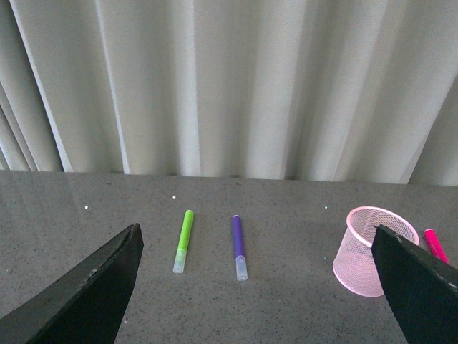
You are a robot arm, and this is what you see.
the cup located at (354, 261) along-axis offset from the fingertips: 19 cm
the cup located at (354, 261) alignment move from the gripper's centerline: right by 16 cm, down by 22 cm
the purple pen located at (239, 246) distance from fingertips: 37 cm
